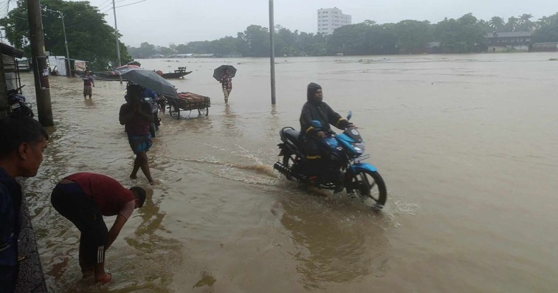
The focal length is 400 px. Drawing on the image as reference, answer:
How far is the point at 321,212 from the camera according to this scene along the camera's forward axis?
17.0 ft

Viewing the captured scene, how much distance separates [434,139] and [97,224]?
334 inches

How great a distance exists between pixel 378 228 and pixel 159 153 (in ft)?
17.4

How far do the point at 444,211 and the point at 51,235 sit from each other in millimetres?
4730

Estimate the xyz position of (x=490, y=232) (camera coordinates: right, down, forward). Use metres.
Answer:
(2.43, 0.99, 4.62)

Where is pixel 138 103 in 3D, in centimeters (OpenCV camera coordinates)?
(-203, -63, 583)

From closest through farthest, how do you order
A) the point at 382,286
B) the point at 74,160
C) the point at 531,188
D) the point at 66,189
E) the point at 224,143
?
the point at 66,189 < the point at 382,286 < the point at 531,188 < the point at 74,160 < the point at 224,143

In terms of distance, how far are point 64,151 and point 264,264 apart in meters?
6.45

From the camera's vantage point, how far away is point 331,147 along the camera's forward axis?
208 inches

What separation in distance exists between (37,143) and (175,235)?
272cm

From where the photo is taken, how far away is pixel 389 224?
4.82m

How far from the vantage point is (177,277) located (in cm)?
360

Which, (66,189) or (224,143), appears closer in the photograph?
(66,189)

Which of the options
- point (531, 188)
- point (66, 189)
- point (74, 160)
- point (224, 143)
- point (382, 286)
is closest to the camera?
point (66, 189)

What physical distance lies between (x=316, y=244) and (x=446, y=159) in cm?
467

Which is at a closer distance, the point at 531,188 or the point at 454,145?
the point at 531,188

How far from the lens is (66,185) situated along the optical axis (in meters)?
2.90

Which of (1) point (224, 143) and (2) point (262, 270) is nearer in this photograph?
(2) point (262, 270)

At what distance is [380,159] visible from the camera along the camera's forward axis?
26.3 feet

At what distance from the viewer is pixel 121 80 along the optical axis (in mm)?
32750

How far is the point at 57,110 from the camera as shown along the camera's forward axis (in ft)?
51.4

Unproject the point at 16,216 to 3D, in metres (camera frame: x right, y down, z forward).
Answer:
(-1.13, 0.30, 1.73)

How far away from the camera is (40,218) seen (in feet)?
16.0
